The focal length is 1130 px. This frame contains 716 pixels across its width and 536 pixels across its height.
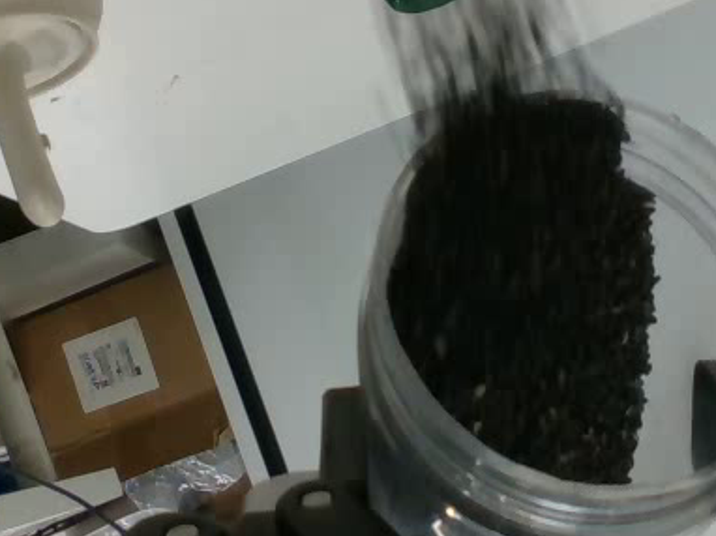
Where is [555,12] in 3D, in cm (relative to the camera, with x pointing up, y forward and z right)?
(17.6, 78.2, 13.6)

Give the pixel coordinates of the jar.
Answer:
(581, 313)

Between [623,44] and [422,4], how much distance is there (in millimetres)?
742

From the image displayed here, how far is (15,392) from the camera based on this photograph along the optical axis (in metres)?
1.241

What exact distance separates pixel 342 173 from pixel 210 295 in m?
0.184

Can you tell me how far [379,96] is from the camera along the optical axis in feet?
2.734

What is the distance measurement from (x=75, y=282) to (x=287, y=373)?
387 mm

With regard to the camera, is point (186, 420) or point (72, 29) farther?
point (186, 420)

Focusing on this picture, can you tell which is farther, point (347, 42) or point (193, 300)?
point (193, 300)

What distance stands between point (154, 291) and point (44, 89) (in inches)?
41.82

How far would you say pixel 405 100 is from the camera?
868 mm

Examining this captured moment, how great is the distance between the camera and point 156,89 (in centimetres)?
66.7

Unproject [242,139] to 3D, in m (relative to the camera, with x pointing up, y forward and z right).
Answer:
(0.092, 0.816, -0.083)

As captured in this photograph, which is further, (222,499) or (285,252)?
(222,499)

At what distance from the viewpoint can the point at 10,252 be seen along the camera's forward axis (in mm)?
1329

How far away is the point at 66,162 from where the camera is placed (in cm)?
73.3

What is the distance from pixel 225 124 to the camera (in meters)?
0.773

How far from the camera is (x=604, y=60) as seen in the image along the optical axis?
3.606ft
